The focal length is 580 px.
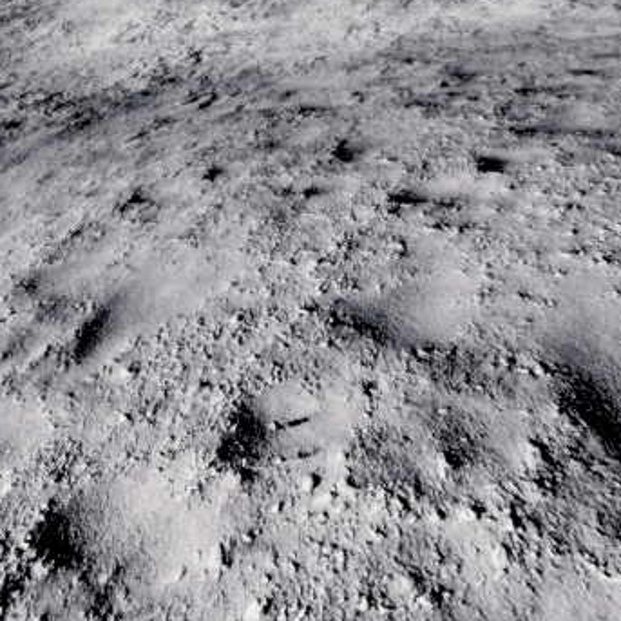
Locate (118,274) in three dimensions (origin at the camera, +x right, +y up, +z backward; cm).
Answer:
(-187, 35, -610)

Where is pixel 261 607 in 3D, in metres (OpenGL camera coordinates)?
(-0.19, -1.23, -2.42)

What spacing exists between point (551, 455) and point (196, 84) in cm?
1726

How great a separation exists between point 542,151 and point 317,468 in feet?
14.9

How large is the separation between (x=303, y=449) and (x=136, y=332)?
7.63ft

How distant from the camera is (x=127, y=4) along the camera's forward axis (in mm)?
45920

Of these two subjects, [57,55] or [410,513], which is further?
[57,55]

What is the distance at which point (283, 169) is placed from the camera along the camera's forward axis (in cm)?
781

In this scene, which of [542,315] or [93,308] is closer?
[542,315]

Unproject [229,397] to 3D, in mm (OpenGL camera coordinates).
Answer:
(-492, -553, -3752)

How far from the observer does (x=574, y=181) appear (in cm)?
499

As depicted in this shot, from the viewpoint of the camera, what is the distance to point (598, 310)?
3.31 m

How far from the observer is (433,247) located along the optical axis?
466cm

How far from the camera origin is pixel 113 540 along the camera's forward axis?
9.98ft

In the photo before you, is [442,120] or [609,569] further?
[442,120]

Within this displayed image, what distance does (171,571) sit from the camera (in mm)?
2744

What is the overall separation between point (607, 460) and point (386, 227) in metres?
3.25

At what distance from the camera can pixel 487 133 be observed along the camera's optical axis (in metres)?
6.94

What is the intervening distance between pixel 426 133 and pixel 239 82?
388 inches

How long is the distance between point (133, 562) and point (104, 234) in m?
5.18

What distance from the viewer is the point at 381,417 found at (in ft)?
10.3

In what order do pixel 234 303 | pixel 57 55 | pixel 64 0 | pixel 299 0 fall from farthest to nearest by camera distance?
pixel 64 0 > pixel 57 55 > pixel 299 0 > pixel 234 303

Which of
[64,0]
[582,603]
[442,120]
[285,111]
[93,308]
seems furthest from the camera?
[64,0]
